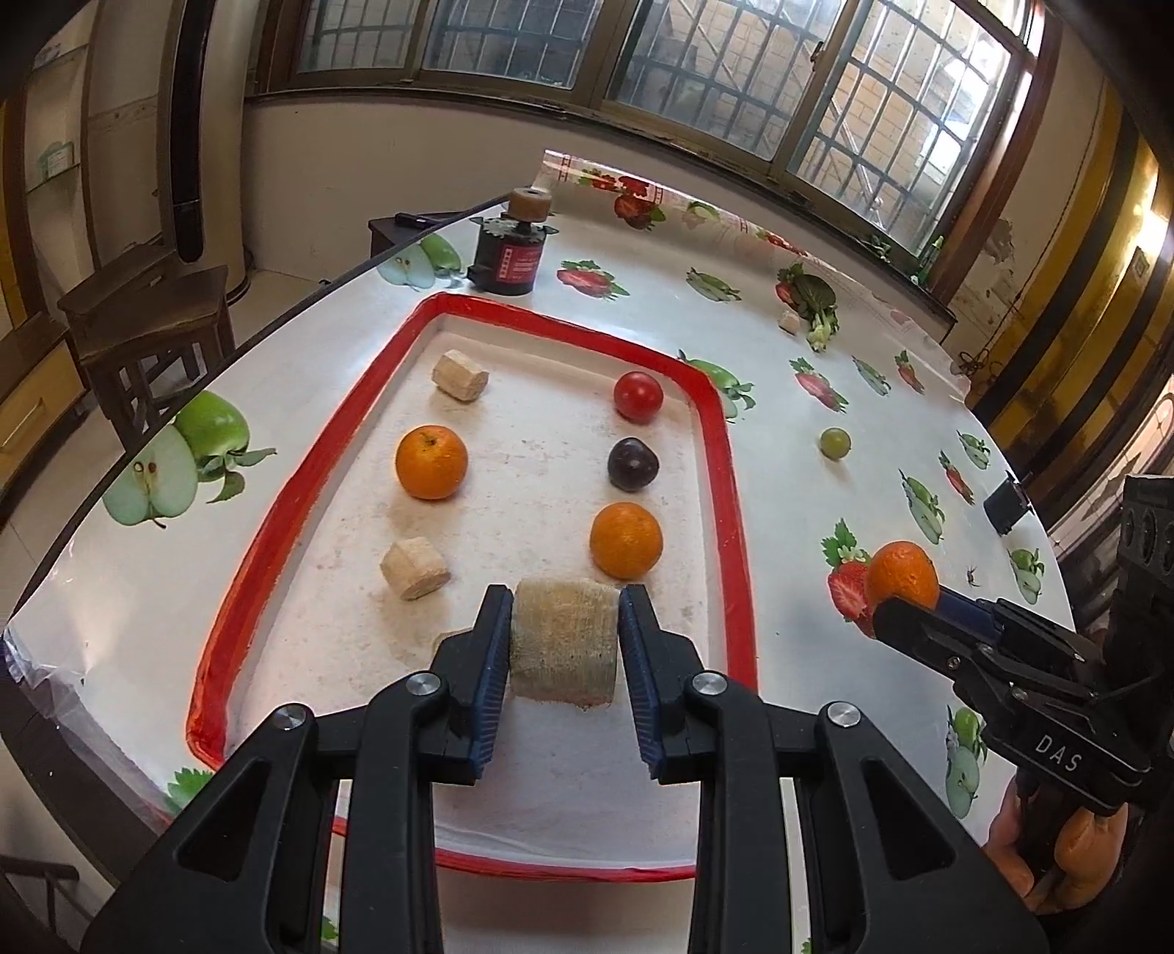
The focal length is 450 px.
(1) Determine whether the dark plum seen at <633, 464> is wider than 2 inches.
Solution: no
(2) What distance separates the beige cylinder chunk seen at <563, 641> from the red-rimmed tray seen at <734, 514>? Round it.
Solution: approx. 6 inches
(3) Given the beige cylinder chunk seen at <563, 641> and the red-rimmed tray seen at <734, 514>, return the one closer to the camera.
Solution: the beige cylinder chunk
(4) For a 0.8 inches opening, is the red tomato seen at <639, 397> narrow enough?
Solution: no
